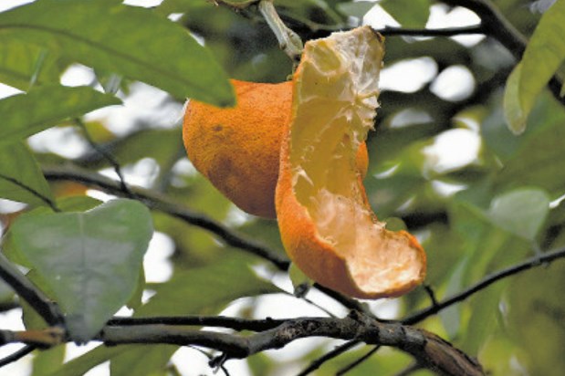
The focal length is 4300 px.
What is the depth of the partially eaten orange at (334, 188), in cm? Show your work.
Edge pixels: (312, 39), (362, 299)
Actual size ≈ 8.5 cm
Size in the image = √((362 - 312)² + (299 - 39)²) = 265 px
Depth = focal length · actual size / size in the image = 4300 · 8.5 / 265 = 137.9 cm
